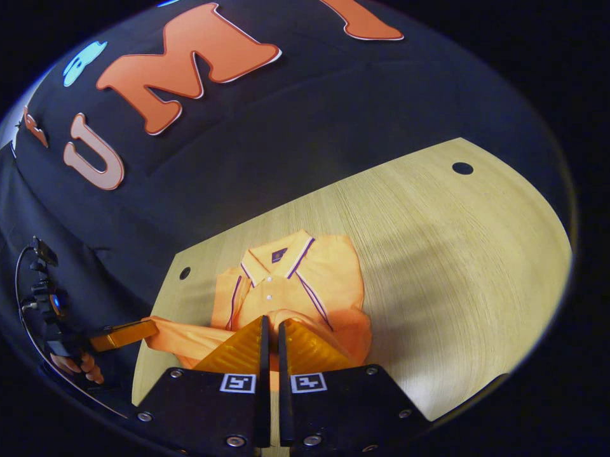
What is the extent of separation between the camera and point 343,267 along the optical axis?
32.4 centimetres

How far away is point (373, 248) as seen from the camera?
336 millimetres

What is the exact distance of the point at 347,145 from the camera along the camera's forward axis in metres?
0.431

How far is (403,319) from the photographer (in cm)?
22.4

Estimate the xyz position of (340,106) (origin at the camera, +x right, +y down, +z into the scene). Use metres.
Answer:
(0.086, -0.281, 0.348)

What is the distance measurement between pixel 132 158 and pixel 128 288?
2.106 ft

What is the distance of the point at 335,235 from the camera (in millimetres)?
387

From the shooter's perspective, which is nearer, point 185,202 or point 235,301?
point 235,301

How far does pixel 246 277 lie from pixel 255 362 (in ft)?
1.119

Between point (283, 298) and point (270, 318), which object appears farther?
point (283, 298)

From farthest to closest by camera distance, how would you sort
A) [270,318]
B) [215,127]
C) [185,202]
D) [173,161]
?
[185,202]
[173,161]
[215,127]
[270,318]

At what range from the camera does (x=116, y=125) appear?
266 millimetres

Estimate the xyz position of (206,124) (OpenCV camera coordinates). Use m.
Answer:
(-0.193, -0.251, 0.340)

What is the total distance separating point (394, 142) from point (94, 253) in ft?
3.718

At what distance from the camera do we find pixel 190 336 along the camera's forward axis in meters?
0.173

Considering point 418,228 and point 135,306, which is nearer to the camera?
point 418,228

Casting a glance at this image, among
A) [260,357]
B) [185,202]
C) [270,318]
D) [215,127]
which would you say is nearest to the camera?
[260,357]

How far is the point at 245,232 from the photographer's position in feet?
1.826

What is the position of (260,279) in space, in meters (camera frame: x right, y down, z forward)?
(-0.086, 0.115, 0.384)

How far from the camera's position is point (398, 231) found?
1.102ft

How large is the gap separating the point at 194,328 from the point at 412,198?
1.438 feet

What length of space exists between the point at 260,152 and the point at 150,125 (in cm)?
27.4

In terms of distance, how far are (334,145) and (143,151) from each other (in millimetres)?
462
